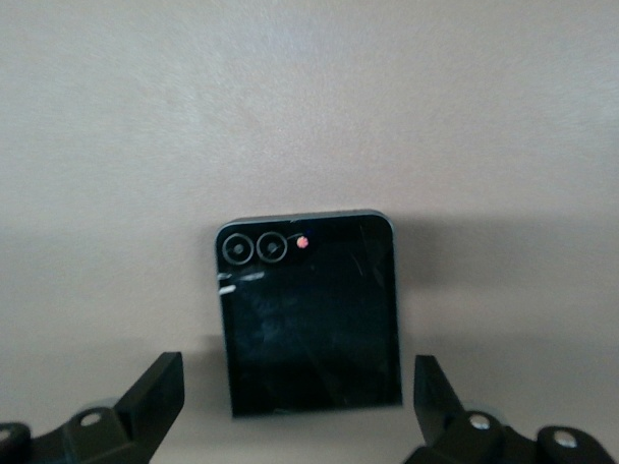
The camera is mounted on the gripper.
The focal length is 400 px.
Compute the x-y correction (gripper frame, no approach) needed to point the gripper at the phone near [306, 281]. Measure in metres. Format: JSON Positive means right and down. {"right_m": 0.002, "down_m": -0.036}
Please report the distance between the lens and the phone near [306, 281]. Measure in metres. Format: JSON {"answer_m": 0.160}
